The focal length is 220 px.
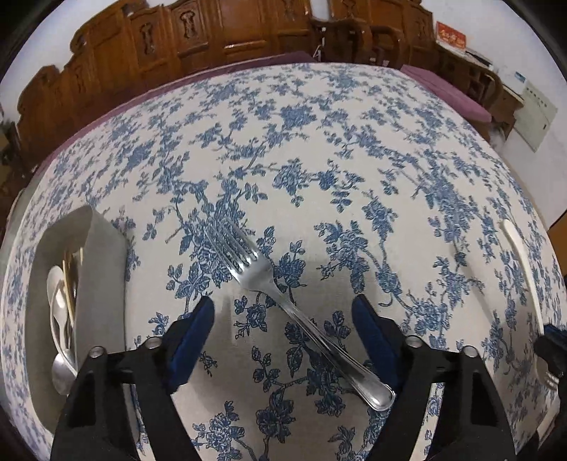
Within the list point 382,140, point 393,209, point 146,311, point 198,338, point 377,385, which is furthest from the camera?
point 382,140

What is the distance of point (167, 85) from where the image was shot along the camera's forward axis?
71.0 centimetres

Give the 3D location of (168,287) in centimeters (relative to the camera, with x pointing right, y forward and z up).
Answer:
(-9.0, 15.2, -3.6)

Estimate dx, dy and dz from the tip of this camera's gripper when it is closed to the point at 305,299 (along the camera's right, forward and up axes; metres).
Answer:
(0.015, 0.013, -0.004)

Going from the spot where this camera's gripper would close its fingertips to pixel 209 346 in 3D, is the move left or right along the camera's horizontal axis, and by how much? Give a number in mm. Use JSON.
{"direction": "left", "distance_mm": 50}

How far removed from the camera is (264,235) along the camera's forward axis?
16.9 cm

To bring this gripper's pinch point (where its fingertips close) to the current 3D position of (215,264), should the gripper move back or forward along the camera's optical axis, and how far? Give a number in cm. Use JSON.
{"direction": "forward", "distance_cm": 2.9}

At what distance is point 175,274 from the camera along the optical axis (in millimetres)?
157

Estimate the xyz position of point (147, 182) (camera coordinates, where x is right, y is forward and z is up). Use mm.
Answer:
(-158, 213, 68)

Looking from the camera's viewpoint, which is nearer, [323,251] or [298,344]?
[298,344]

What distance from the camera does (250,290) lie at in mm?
148

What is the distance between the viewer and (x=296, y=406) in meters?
0.11

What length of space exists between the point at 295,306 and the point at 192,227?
10.8 cm

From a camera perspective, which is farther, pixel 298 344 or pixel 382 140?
pixel 382 140

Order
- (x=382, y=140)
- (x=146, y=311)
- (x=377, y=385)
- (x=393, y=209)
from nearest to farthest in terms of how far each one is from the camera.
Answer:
(x=377, y=385) → (x=146, y=311) → (x=393, y=209) → (x=382, y=140)

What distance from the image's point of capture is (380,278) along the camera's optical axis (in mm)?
146

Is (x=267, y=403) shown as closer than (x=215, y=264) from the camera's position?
Yes

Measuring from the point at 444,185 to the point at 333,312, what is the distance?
189 millimetres

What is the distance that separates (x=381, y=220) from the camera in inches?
6.67

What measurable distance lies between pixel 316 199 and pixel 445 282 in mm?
132

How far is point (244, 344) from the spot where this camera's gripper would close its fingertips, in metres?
0.04

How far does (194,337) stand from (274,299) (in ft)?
0.23

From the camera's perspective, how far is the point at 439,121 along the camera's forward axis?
0.849 feet

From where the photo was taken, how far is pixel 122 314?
139mm

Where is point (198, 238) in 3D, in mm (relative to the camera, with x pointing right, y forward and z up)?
(-70, 172, 3)

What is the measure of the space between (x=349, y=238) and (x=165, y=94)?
51.4cm

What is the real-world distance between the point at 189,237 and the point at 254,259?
2.44 inches
